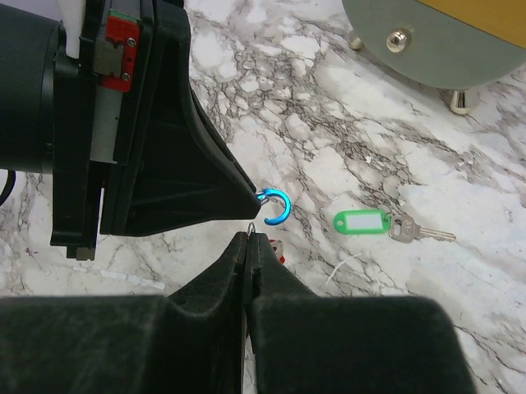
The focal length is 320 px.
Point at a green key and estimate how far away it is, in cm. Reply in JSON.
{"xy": [362, 221], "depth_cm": 28.3}
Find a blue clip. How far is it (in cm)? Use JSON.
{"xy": [267, 193], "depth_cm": 20.1}
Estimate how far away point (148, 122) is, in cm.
11.2
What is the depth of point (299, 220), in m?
0.292
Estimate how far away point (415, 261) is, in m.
0.262
